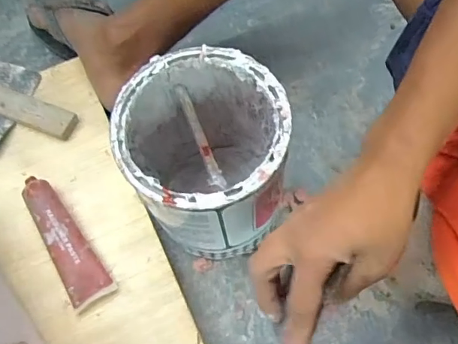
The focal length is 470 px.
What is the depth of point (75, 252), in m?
0.547
